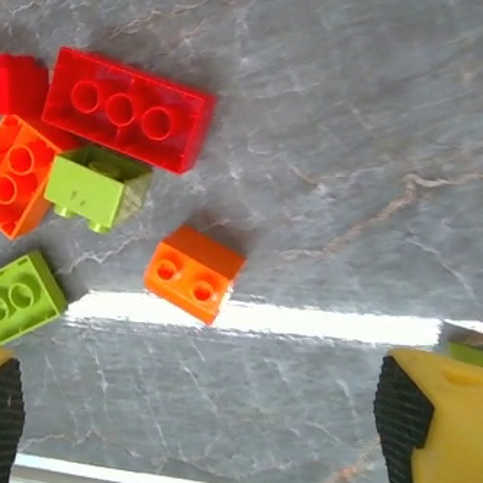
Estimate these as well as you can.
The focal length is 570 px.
Input: Dragging a cursor across the photo from the left edge to the right edge, which would it pass first, the small orange plastic brick at pixel column 192, row 273 or the green brick at pixel column 21, row 296?
Output: The green brick
Input: To widen the gap between the green brick at pixel column 21, row 296 and the small orange plastic brick at pixel column 192, row 273, which way in the picture should the green brick at pixel column 21, row 296 be slid, right or left?
Output: Left
Input: Suppose the photo is turned upside down. Does the red plastic brick at pixel column 150, row 118 end up nearer the top than the small orange plastic brick at pixel column 192, row 273?
Output: No
